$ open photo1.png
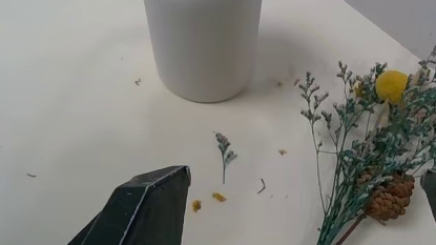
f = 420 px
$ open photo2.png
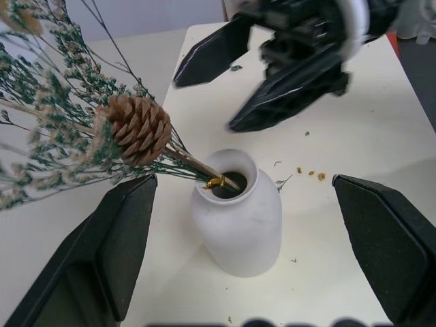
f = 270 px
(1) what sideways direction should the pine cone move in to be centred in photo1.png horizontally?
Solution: left
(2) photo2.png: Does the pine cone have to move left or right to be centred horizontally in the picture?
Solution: right
